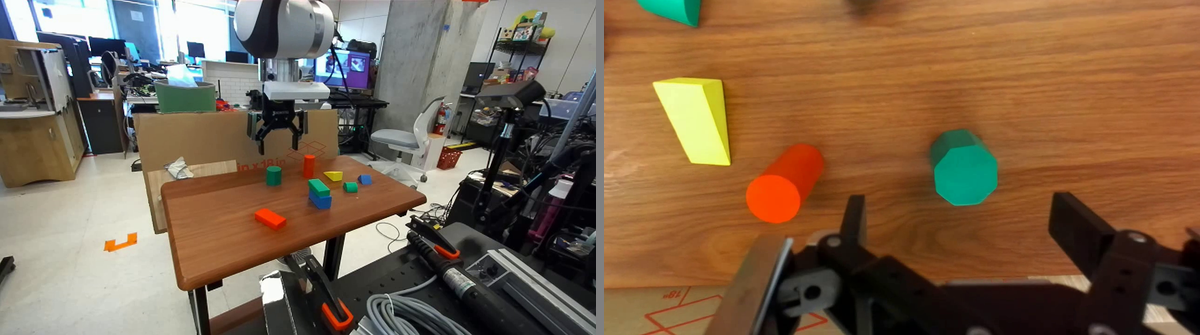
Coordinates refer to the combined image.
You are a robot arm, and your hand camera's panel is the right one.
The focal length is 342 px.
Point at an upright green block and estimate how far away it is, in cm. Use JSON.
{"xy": [966, 176], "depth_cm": 21.2}
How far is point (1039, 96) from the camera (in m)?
0.237
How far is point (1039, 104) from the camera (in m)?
0.240
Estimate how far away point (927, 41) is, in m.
0.227
